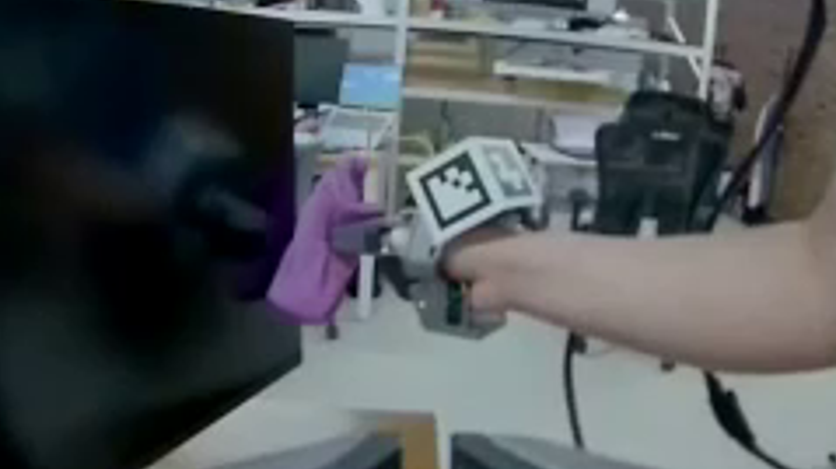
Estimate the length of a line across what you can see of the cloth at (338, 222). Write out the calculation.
Actual size ≈ 17.8 cm
Opposite edges: (297, 319), (366, 158)
Apparent size = sqrt((366 - 297)^2 + (319 - 158)^2) = 175 px
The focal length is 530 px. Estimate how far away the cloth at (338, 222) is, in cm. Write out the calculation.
Distance = focal length * actual size / apparent size = 530 * 17.8 / 175 = 53.9 cm
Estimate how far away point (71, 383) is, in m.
0.294
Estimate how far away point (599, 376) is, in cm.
191.1
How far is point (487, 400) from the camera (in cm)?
180.9
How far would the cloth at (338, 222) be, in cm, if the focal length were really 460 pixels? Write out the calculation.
Distance = focal length * actual size / apparent size = 460 * 17.8 / 175 = 46.8 cm
